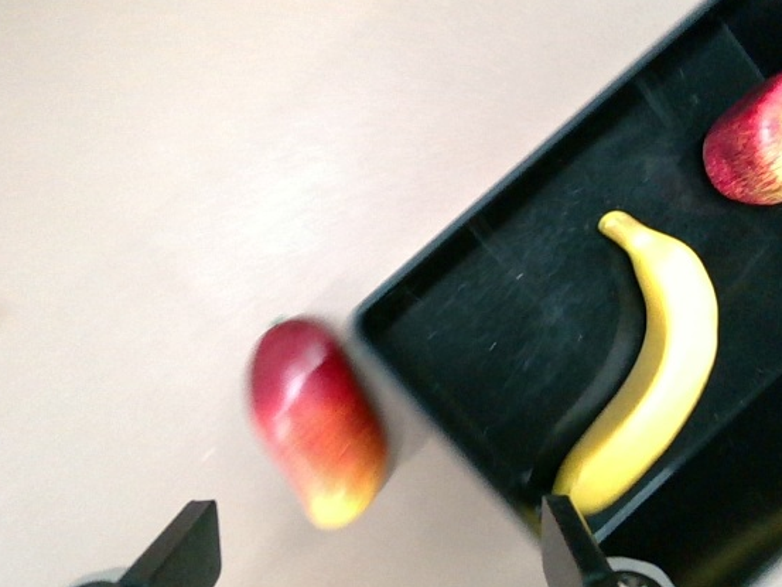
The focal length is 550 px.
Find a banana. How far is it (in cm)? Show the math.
Pixel: (638, 423)
Edges: (621, 496), (666, 235)
Size in the image = √((666 − 621)² + (496 − 235)²) = 265 px
True size ≈ 16.0 cm
Distance = focal length × true size / size in the image = 550 × 16.0 / 265 = 33.2 cm
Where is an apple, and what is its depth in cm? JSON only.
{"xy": [779, 142], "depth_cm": 30.1}
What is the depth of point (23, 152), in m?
0.320
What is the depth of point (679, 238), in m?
0.364
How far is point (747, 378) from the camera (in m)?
0.376
